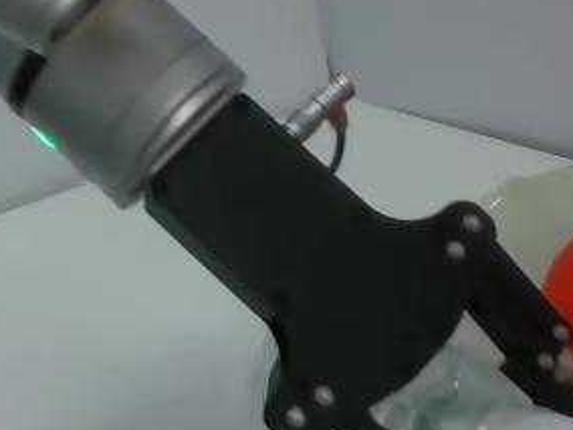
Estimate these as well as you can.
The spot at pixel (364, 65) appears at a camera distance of 96.4 cm.
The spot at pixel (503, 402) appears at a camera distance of 39.4 cm.
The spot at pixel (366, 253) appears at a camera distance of 35.9 cm.
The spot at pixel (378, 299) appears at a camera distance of 35.8 cm.
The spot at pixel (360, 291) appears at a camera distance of 35.8 cm.
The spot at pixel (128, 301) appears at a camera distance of 69.8 cm.
